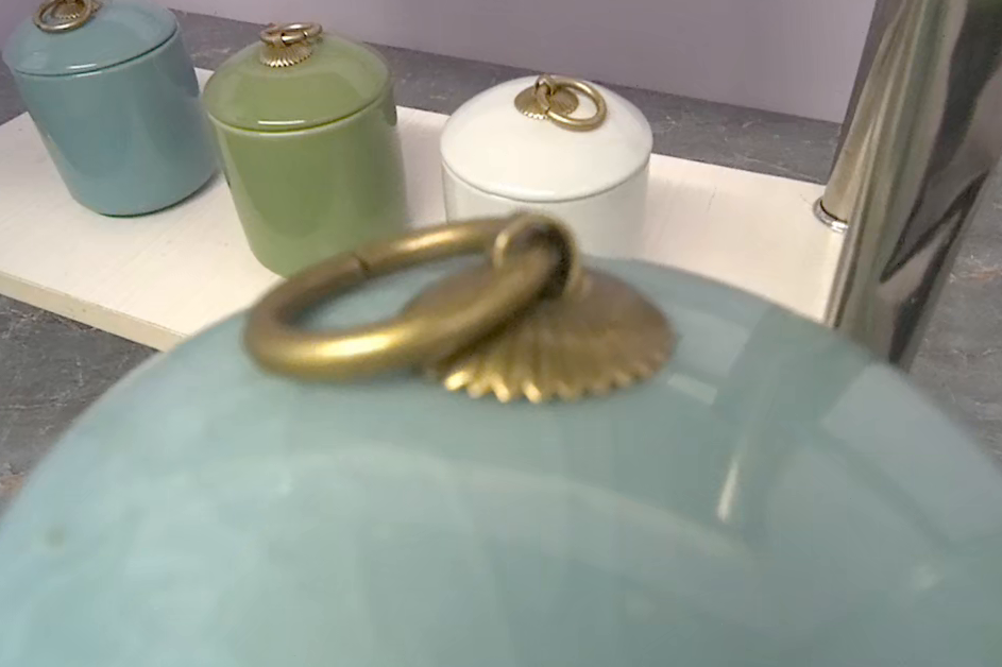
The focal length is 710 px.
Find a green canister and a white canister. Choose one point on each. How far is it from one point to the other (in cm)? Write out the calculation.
Green canister: pixel (298, 100), depth ≈ 27.4 cm
White canister: pixel (545, 143), depth ≈ 23.4 cm
Offset across the image ≈ 9.6 cm
Depth offset = 27.4 - 23.4 = 4.0 cm
Distance = √(offset across the image² + depth offset²) = √(9.6² + 4.0²) = 10.4 cm
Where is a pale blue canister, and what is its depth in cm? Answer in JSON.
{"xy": [99, 64], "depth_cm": 31.2}
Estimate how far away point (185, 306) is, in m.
0.314
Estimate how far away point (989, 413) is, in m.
0.341
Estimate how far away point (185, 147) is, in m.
0.357
